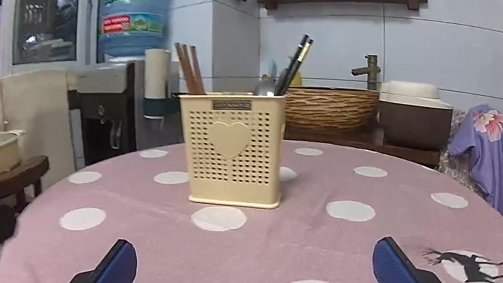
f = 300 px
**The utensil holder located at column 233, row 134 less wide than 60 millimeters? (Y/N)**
N

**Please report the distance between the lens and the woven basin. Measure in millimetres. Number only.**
894

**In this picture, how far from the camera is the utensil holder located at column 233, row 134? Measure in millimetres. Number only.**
388

